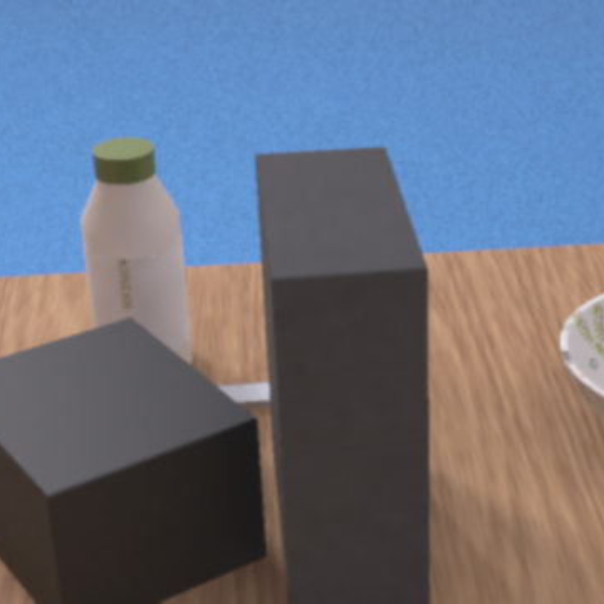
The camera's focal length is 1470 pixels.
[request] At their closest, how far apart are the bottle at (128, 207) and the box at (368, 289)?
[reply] 0.095m
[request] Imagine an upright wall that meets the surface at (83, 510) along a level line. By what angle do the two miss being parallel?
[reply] 0°
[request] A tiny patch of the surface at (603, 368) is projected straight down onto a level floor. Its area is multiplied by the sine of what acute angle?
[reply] 42°
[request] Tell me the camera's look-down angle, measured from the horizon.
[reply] 27°
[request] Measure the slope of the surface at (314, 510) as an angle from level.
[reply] 90°
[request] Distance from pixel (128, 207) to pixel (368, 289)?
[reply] 0.233m
